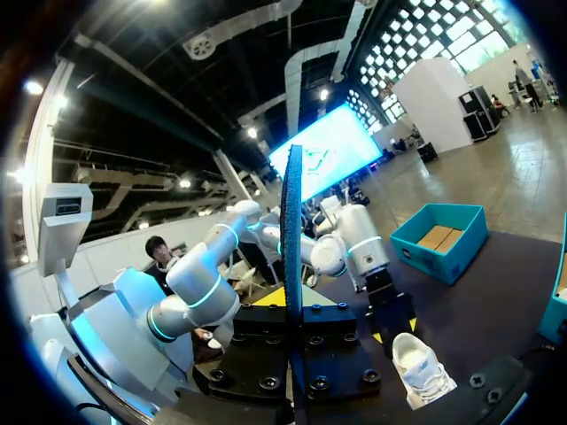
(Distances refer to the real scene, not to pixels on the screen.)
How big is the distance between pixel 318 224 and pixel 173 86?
4.71 metres

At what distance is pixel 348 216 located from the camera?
490 mm

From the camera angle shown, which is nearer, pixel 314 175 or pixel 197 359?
pixel 314 175

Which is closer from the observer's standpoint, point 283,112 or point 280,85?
point 280,85

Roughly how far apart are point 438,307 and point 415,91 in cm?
586.8

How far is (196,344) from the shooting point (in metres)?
2.10

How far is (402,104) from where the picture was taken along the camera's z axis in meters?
4.55

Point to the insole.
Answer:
(292,240)

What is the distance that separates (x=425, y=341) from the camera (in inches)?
13.61

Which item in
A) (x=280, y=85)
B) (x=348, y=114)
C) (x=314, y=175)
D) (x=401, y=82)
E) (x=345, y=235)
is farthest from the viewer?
(x=280, y=85)

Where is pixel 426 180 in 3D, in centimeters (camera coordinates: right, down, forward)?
(293.0, -84.3, 338.9)

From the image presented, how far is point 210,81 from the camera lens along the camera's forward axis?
11.454 ft

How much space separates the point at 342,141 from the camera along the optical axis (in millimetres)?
1661

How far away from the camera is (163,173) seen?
500.6 centimetres

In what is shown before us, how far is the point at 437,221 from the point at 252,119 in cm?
647.9

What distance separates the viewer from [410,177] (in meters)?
4.24

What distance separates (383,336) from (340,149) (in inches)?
65.21

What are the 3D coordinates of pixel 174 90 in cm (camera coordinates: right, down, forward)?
(-297.4, -312.5, 306.2)
